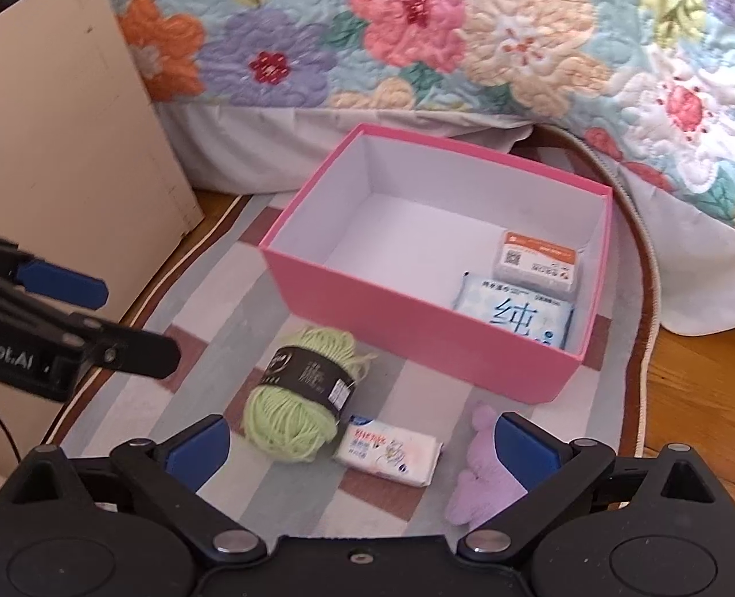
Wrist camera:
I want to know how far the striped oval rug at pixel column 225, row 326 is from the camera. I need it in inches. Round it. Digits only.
18
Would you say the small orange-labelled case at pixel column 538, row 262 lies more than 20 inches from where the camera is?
no
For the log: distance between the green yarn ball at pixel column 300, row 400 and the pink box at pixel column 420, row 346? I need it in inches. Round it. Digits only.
5
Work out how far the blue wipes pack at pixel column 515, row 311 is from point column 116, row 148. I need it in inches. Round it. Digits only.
18
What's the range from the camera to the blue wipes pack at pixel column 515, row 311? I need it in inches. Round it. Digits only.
16
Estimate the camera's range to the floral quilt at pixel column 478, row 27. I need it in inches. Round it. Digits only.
13
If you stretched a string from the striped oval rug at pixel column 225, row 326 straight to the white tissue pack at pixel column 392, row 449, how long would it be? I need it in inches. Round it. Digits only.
9
